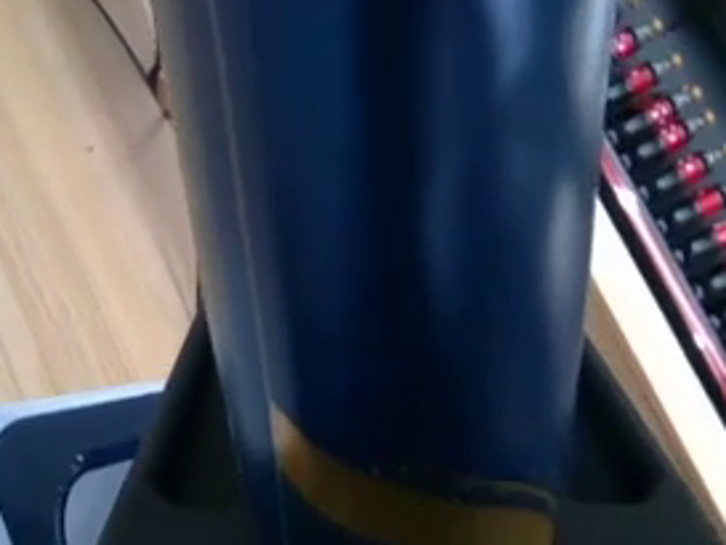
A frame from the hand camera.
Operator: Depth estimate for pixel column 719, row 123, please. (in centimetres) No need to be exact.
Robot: It's about 193 centimetres away.
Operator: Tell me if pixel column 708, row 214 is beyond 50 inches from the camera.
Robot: Yes
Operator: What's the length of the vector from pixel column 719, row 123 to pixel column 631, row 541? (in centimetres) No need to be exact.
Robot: About 203 centimetres apart.
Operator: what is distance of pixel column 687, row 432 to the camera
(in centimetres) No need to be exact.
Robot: It's roughly 39 centimetres from the lens.
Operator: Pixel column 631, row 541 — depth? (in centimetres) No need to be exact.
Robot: 8 centimetres from the camera.
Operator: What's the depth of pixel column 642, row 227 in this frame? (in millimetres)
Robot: The camera is 1874 millimetres from pixel column 642, row 227.
